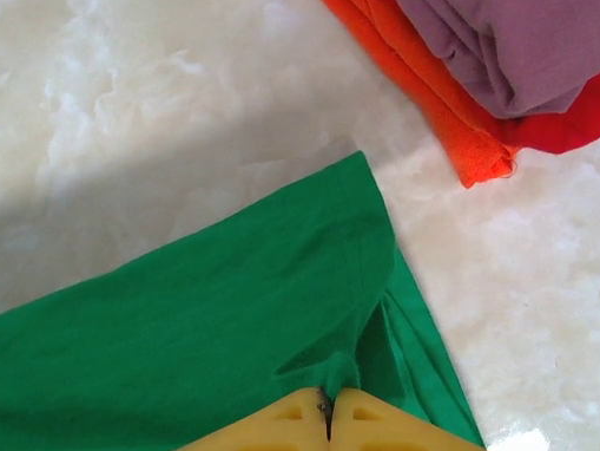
<question>What distance separates the folded shirts at (x=540, y=23) from the camera? Reply in plain English.</question>
<answer>The folded shirts at (x=540, y=23) lies at roughly 129 mm from the camera.</answer>
<question>Check whether the spot at (x=149, y=97) lies at a greater depth than the spot at (x=567, y=190). Yes or no?</question>
<answer>yes</answer>
<question>What's the distance from my viewpoint to the spot at (x=291, y=337)? Reply in plain English.</question>
<answer>Relative to the camera, the spot at (x=291, y=337) sits at a depth of 212 mm.</answer>
<question>At what distance from the camera does the spot at (x=169, y=320) appear? Reply in plain English.</question>
<answer>Relative to the camera, the spot at (x=169, y=320) sits at a depth of 223 mm.</answer>
